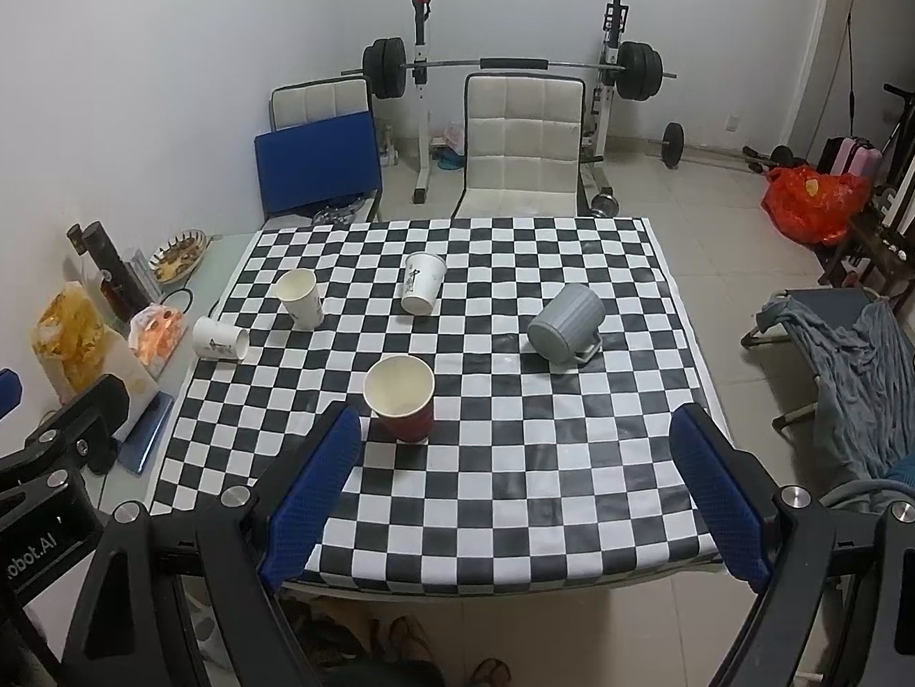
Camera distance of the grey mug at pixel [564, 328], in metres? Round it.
That's 0.61 m.

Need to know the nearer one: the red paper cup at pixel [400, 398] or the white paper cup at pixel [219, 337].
The red paper cup sits closer.

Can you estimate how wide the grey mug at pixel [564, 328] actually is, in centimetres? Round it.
Roughly 12 cm.

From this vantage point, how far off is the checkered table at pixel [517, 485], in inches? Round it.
Estimated at 20 in.

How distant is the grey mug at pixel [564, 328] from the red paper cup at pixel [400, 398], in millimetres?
Roughly 250 mm in a straight line.

